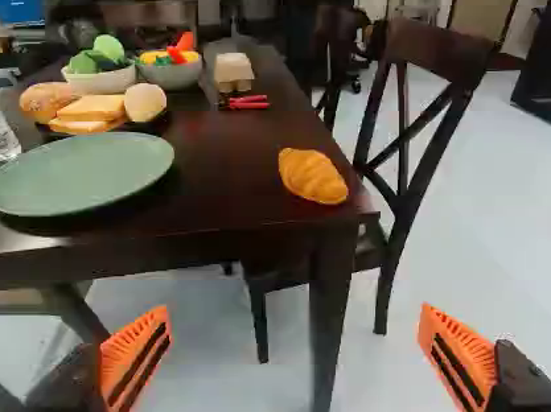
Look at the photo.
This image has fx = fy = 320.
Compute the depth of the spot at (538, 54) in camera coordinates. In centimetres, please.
I'd say 263.3cm.
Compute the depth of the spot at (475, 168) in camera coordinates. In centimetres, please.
I'd say 195.9cm.
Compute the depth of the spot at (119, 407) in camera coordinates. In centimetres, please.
I'd say 12.2cm.
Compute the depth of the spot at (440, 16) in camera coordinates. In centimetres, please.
I'd say 430.4cm.
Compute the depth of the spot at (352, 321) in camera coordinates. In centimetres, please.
I'd say 105.2cm.
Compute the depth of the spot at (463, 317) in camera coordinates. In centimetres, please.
I'd say 104.6cm.
